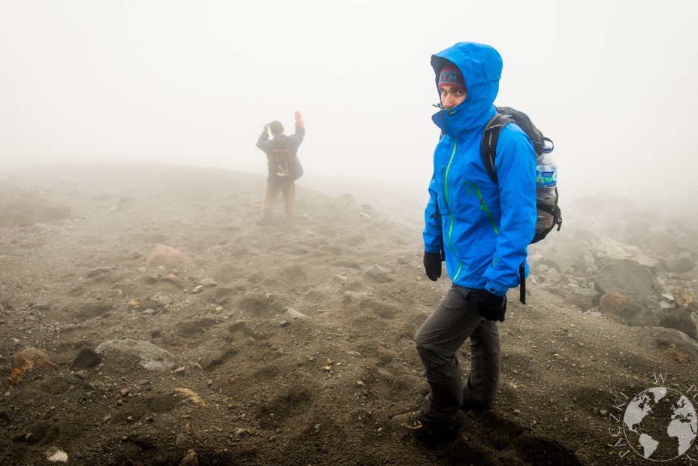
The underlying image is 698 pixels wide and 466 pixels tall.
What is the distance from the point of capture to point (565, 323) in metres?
5.04

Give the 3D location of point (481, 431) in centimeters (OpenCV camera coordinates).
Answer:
(109, 164, 317)

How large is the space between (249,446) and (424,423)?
4.53 ft

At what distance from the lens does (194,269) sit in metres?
7.29

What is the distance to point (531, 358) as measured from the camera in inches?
167

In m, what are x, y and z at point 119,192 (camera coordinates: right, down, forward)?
(-9.54, -1.70, 15.70)

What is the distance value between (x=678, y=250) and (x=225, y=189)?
1511cm

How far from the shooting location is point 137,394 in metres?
3.55

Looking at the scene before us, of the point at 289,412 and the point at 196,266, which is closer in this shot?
the point at 289,412

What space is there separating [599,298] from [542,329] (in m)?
2.57

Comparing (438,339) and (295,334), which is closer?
(438,339)

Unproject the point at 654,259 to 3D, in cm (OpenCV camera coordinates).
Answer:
(812, 71, 1019)

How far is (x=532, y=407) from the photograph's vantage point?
3.45 m

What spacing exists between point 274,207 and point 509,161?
32.0 feet

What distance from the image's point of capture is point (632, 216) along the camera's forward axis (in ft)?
60.3

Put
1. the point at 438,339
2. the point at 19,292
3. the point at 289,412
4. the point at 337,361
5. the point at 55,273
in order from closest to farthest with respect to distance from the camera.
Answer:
the point at 438,339 → the point at 289,412 → the point at 337,361 → the point at 19,292 → the point at 55,273

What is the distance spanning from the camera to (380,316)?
5.30 metres

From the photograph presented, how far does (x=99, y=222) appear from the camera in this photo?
1109 centimetres

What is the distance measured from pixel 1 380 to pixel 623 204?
88.8ft

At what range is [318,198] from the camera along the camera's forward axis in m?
13.0

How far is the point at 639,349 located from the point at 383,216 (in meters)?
10.9

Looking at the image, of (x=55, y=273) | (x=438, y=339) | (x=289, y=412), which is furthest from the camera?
(x=55, y=273)
